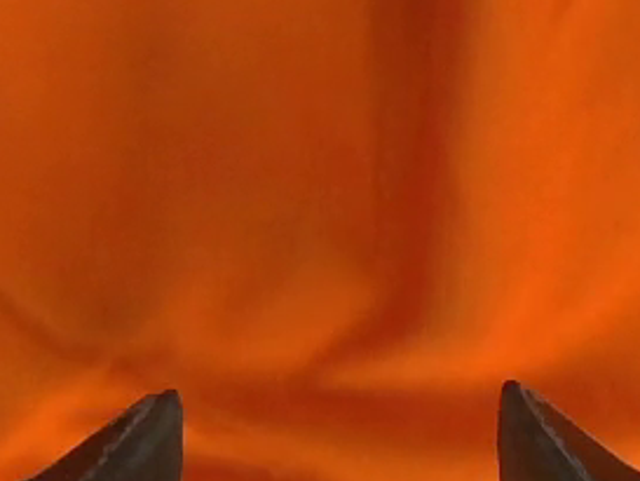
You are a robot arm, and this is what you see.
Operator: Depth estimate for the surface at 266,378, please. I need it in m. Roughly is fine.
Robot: approximately 0.17 m
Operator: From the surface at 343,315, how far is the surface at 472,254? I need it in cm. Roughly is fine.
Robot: approximately 3 cm
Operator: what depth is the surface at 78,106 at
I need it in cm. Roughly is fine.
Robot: approximately 16 cm
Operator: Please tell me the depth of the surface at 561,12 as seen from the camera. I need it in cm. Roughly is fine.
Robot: approximately 16 cm
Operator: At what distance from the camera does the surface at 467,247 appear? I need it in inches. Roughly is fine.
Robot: approximately 6 in
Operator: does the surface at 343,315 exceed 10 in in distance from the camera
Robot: nope
